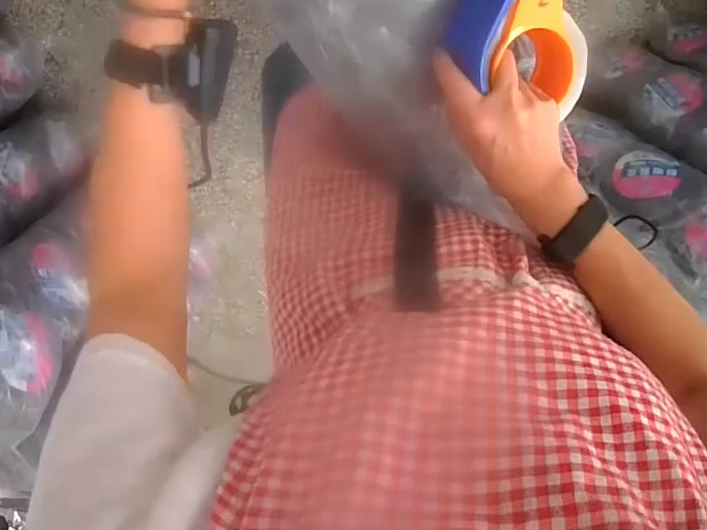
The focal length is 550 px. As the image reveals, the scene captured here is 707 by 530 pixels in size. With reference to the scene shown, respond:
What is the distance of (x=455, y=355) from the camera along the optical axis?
252mm

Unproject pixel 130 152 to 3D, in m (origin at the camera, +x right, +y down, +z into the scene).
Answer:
(-0.132, -0.062, 0.303)

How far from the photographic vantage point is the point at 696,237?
74.7 centimetres

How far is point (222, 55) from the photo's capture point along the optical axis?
0.349 meters

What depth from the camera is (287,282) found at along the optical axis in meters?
0.450

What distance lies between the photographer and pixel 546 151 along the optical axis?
38.8cm

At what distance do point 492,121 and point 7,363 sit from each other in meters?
0.718

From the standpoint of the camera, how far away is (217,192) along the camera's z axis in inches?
53.53

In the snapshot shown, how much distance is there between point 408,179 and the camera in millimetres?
478

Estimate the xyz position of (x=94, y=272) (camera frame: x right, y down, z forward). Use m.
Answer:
(-0.158, 0.009, 0.313)

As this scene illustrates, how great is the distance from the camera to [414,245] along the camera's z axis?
38.5 centimetres

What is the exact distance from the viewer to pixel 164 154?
32.1 centimetres

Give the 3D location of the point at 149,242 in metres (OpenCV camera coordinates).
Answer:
(-0.124, -0.010, 0.320)
